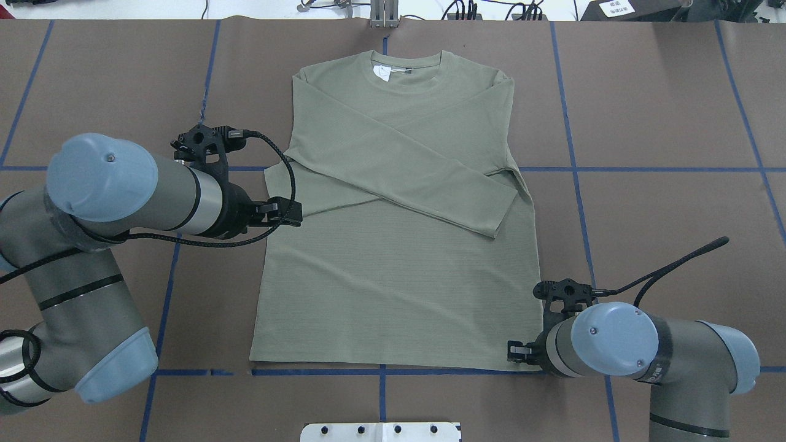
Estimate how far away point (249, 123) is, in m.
0.94
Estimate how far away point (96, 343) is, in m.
0.41
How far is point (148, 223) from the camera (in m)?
0.42
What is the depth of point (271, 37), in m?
1.02
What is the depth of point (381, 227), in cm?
85.2
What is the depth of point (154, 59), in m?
0.99
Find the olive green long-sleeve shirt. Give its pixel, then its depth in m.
(403, 212), 0.865 m
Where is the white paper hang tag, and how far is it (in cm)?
(381, 71), 98.2 cm
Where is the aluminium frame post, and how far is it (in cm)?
(384, 13), 99.1 cm
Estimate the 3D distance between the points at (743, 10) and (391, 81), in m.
0.95
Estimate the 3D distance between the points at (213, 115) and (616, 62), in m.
0.93
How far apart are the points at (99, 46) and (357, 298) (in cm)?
85.6
